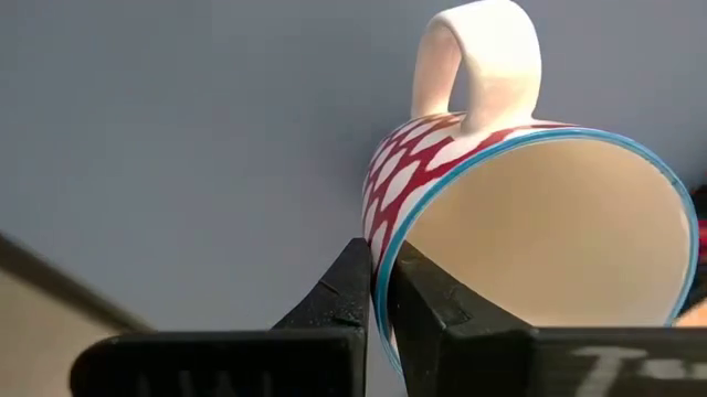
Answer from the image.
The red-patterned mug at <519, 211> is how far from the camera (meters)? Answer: Roughly 0.114 meters.
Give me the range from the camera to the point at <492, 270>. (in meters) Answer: It's about 0.118 meters away.
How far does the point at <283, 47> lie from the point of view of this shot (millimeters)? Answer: I'd say 182 millimeters.
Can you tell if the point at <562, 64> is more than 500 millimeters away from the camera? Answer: No.
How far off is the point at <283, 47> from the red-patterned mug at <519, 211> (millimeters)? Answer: Around 138 millimeters, point to point.
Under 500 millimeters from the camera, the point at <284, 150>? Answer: Yes.
